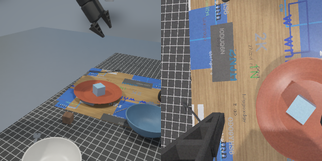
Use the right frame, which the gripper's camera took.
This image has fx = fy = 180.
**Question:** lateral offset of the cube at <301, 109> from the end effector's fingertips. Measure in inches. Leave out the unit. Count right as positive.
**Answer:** 2.5

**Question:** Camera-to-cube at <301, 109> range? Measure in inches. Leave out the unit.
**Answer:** 12.2

